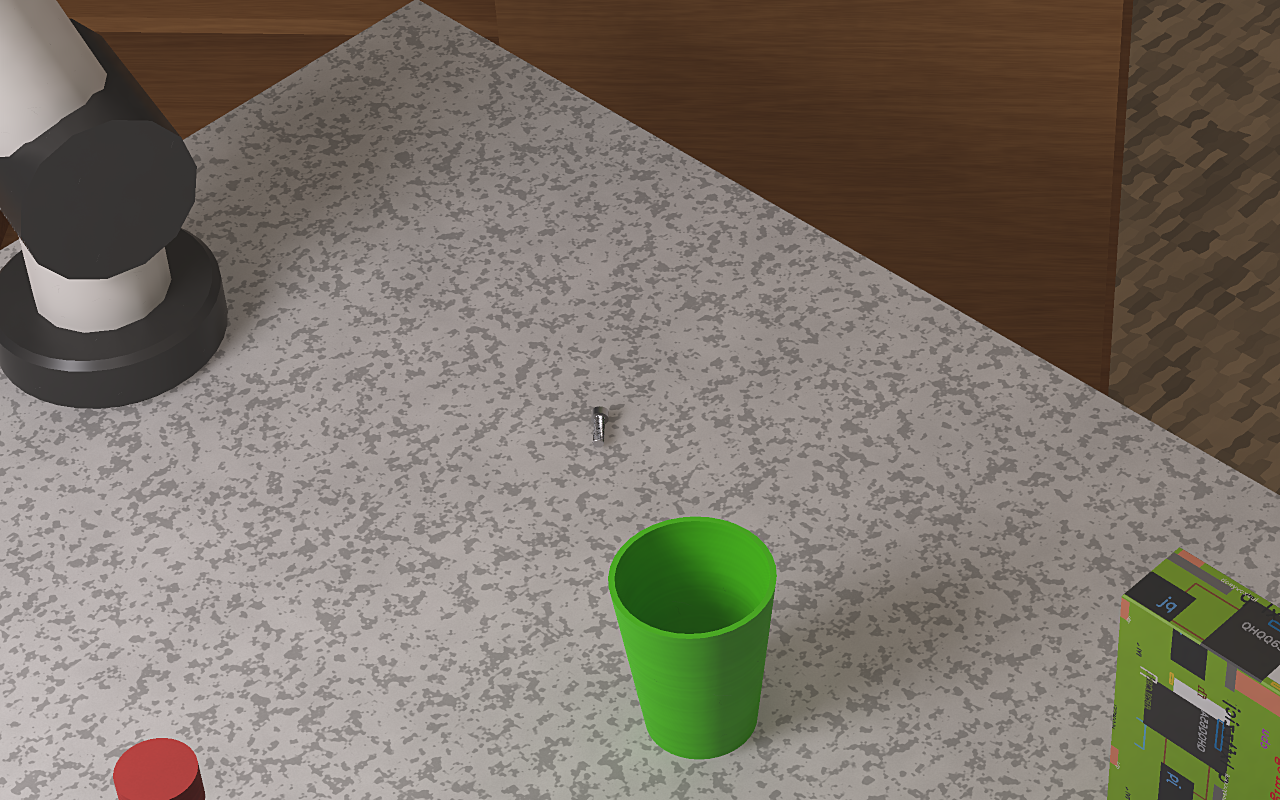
the bolt at (599,424) observed depth:
164 centimeters
direct distance the point at (80,231)–the cup at (695,596):
38 centimeters
estimated 3D distance, the bolt at (599,424) to the point at (740,586):
20 centimeters
the cup at (695,596) distance from viewpoint:
149 centimeters
